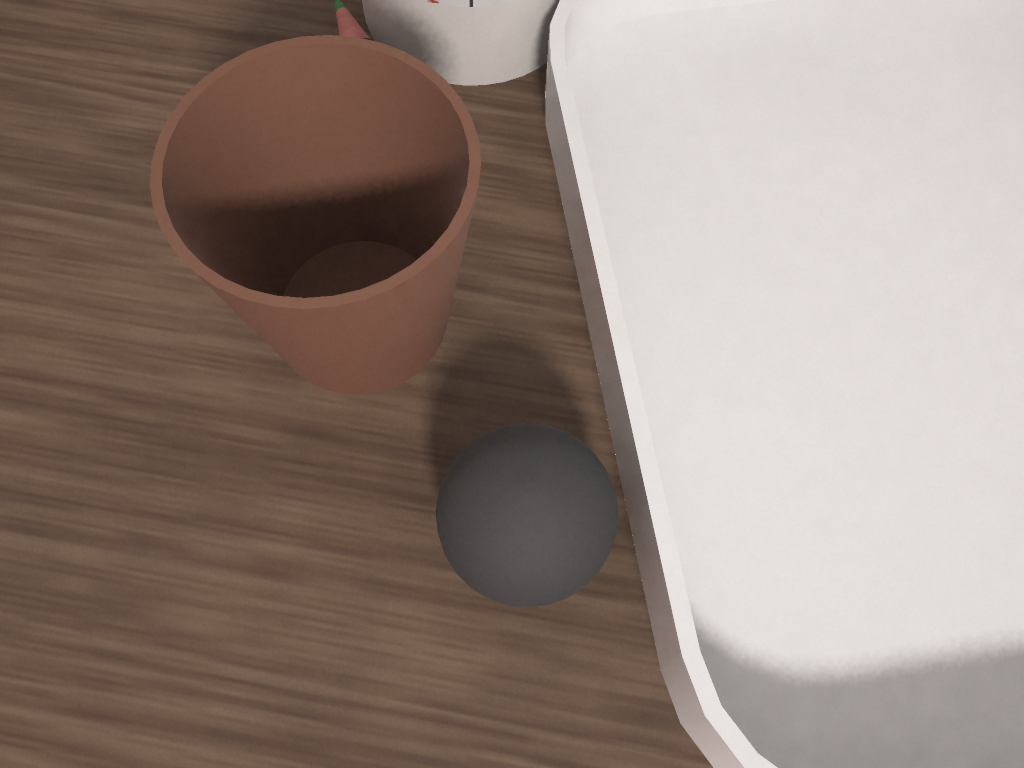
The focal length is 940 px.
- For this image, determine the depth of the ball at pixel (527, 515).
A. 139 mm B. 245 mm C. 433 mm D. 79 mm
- B
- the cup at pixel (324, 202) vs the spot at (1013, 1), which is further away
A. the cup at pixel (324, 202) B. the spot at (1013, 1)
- B
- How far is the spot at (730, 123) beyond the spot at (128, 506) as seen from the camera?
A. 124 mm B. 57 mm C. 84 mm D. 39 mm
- B
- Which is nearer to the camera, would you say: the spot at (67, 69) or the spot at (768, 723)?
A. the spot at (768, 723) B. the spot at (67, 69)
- A
